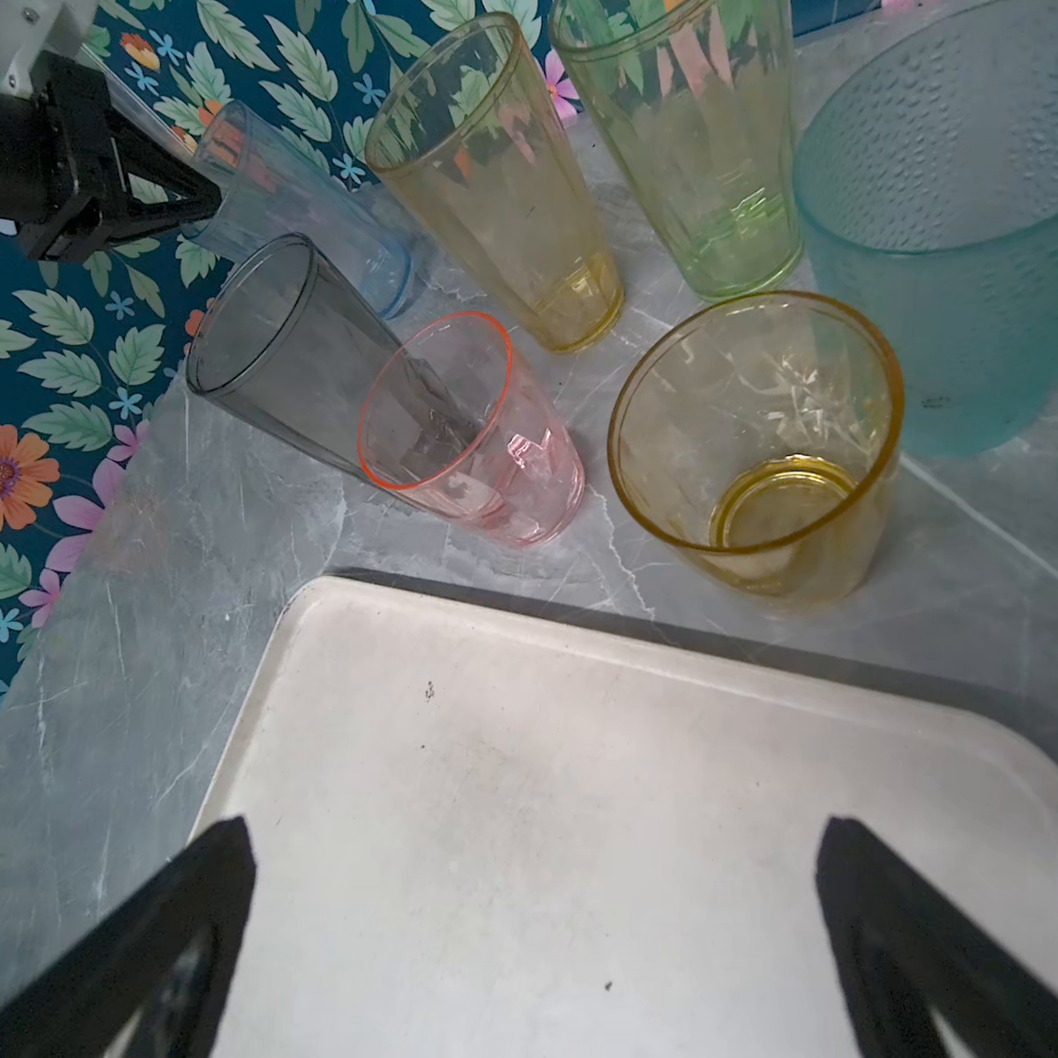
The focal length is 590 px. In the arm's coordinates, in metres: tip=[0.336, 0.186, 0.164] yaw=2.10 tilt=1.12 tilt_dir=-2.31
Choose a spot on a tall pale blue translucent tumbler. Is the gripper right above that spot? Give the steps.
Tall pale blue translucent tumbler: pixel (981, 277)
Where the gripper would land: (748, 881)
Offset right in the picture ≈ 0.101 m
Offset up in the picture ≈ 0.109 m
Picture right, in the arm's axes = (cos(yaw), sin(yaw)) = (cos(2.10), sin(2.10)) = (-0.505, 0.863)
Picture up, in the arm's axes = (-sin(yaw), cos(yaw)) = (-0.863, -0.505)
Move = offset right × picture right + offset up × picture up = 0.101 × (-0.505, 0.863) + 0.109 × (-0.863, -0.505) = (-0.145, 0.032) m
Target = tip + move = (0.336, 0.186) + (-0.145, 0.032) = (0.191, 0.218) m
Length of the move = √((-0.145)² + 0.032²) = 0.148 m
Lined up (within 0.02 m)? 0.148 ≥ 0.02, so no
